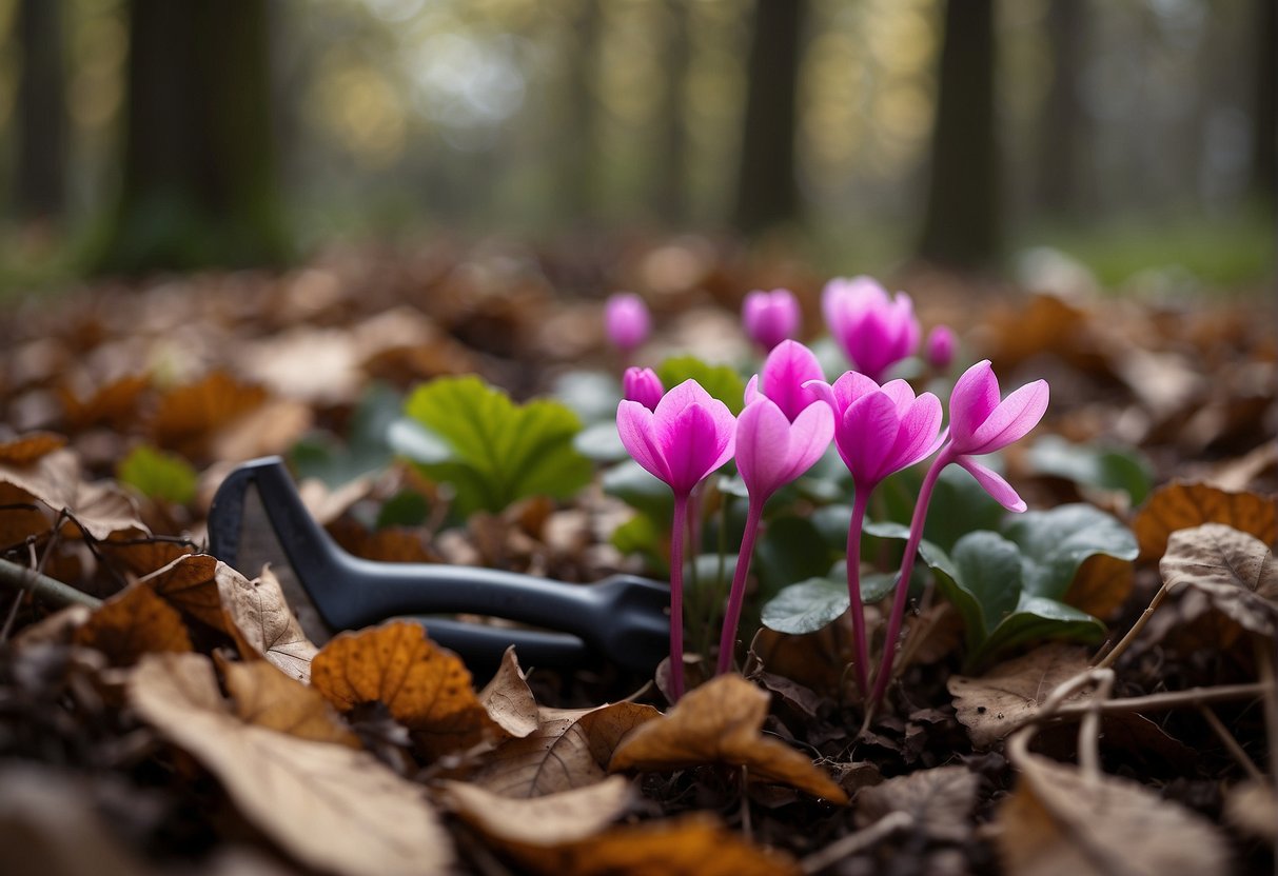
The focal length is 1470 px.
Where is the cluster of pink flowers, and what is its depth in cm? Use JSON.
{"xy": [811, 426], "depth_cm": 41.2}
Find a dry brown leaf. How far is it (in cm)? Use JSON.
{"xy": [721, 739], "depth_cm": 40.7}
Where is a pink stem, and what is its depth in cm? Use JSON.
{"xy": [906, 577], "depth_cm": 45.3}
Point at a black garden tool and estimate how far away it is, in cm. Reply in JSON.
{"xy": [450, 590], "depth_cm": 49.4}
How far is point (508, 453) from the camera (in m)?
0.63
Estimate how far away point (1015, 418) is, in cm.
43.0
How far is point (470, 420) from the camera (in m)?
0.62
